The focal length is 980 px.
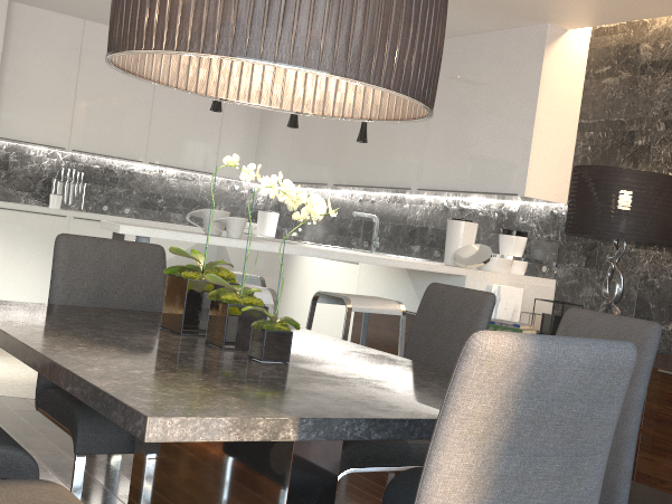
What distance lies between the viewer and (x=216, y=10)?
2.12 meters

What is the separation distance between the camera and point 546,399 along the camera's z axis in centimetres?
152

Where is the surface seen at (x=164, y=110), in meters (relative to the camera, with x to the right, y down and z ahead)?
(-1.39, -1.17, 8.46)

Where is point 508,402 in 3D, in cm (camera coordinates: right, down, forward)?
(26, 23, 148)

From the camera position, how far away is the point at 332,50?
214cm

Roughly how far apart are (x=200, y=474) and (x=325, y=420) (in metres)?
0.86

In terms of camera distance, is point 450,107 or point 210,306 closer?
point 210,306

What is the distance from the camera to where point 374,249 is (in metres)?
7.35

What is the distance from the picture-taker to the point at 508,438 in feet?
4.94

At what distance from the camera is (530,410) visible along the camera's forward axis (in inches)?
59.5

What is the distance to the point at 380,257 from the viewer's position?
209 inches

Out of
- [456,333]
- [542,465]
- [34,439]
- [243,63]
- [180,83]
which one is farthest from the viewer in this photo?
[34,439]

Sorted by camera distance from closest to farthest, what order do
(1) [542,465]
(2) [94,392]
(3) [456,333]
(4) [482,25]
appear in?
(1) [542,465] < (2) [94,392] < (3) [456,333] < (4) [482,25]

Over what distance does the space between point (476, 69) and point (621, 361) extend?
16.1 ft

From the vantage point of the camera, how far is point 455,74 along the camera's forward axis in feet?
21.2

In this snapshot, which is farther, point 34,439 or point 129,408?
point 34,439

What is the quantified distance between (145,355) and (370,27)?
867mm

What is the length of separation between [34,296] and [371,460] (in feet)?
17.9

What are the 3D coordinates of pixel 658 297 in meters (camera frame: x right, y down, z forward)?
(1.76, 0.25, 5.22)

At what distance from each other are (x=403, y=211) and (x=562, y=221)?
5.68 ft

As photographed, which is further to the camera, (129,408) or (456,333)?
(456,333)

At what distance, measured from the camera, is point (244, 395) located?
1.85 m

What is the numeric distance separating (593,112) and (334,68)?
4012 millimetres
